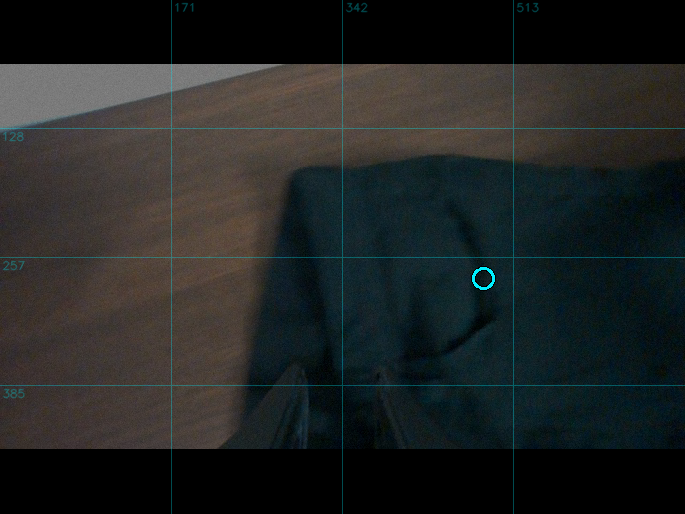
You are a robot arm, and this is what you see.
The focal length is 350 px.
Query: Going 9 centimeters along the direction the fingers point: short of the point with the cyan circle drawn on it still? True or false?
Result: true
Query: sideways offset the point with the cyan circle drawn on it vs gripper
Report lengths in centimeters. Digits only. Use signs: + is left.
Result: -10.2
